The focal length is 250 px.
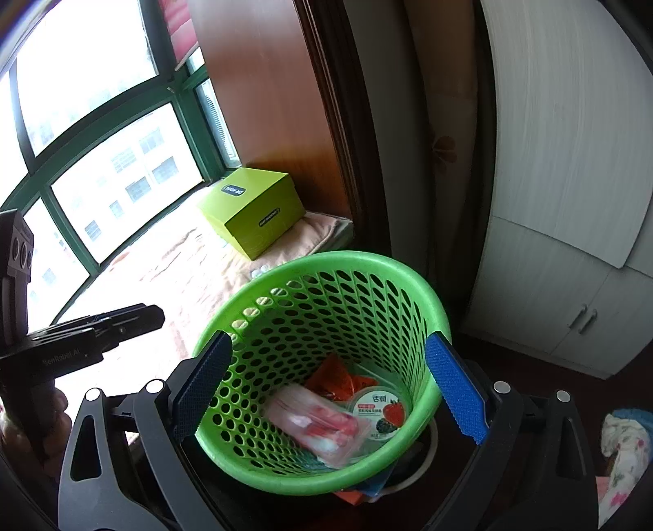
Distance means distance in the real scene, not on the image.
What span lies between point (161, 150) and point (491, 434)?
108.4 centimetres

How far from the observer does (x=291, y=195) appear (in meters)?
0.427

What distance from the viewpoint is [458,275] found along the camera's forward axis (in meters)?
0.772

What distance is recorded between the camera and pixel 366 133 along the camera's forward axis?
363mm

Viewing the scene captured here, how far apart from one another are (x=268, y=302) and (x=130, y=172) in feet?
2.708

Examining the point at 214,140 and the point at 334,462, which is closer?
the point at 334,462

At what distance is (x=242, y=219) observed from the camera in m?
0.377

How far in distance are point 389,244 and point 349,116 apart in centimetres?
29.5

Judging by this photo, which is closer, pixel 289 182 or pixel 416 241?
pixel 289 182

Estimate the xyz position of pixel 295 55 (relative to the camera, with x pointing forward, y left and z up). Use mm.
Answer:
(258, 46, 289)

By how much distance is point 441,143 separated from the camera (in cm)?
51.2

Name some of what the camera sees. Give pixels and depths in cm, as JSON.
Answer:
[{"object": "green basket", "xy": [285, 311], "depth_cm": 35.3}, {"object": "fruit label", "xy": [377, 411], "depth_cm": 30.4}]

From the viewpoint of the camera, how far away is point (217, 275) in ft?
1.362

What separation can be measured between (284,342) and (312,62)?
0.404 m

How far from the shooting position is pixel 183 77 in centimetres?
62.9

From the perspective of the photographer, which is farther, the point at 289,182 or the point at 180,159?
the point at 180,159

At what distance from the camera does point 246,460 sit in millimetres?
155

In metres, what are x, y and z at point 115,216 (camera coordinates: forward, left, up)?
(0.670, 0.792, 0.177)
